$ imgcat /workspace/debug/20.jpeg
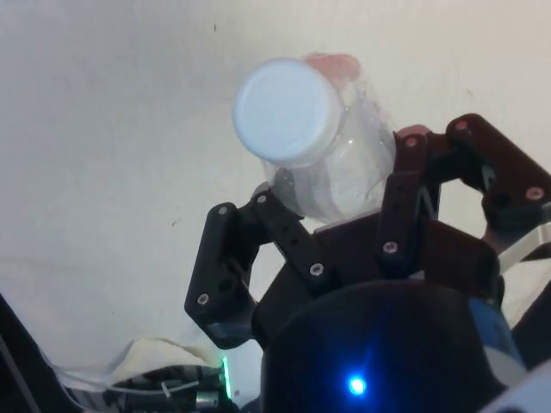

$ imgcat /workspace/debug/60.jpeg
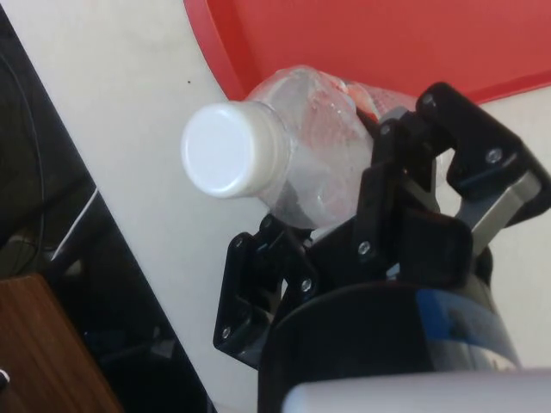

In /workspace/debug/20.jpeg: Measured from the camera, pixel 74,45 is 418 mm away.
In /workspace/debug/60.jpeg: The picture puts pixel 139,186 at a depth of 600 mm.
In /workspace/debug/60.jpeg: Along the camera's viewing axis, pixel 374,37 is 458 mm out.
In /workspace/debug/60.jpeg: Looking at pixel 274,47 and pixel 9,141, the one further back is pixel 9,141.
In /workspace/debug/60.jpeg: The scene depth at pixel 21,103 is 1531 mm.
